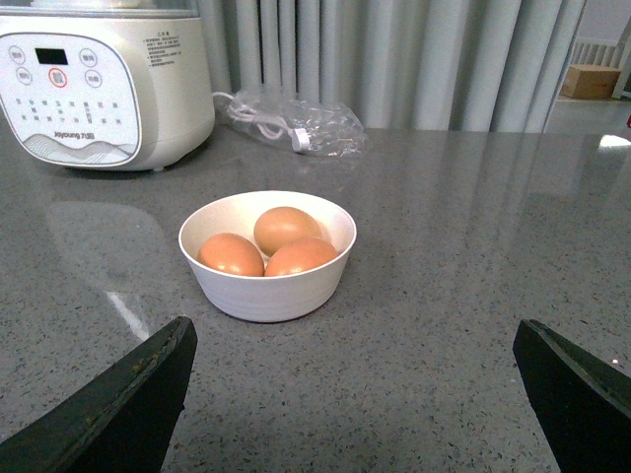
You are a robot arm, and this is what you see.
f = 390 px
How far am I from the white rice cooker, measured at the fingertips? Around 15.6 inches
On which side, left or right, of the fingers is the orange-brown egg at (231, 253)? Left
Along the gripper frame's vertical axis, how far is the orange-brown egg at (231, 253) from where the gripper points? 2.4 inches down
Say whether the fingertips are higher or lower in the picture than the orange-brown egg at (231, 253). Lower
